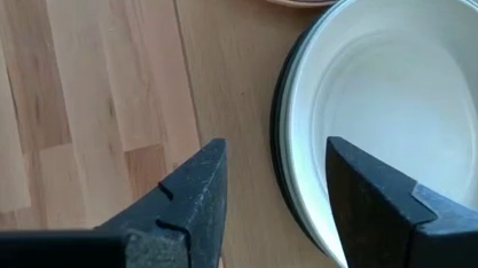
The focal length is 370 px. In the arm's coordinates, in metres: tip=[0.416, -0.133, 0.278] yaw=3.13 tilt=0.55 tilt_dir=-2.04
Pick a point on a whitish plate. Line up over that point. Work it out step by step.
Whitish plate: at (421, 101)
Where the gripper would land: (181, 143)
Error right in the picture: about 0.148 m
Error up in the picture: about 0.031 m
Picture right, in the arm's axes = (cos(yaw), sin(yaw)) = (cos(3.13), sin(3.13)) = (-1.000, 0.012)
Picture up, in the arm's axes = (-sin(yaw), cos(yaw)) = (-0.012, -1.000)
Move = error right * picture right + error up * picture up = 0.148 * (-1.000, 0.012) + 0.031 * (-0.012, -1.000) = (-0.148, -0.029) m
Goal = tip + move = (0.416, -0.133) + (-0.148, -0.029) = (0.268, -0.162) m
Distance to move = sqrt((-0.148)^2 + (-0.029)^2) = 0.151 m
Lined up to begin with (within 0.02 m)? 0.151 >= 0.02, so no
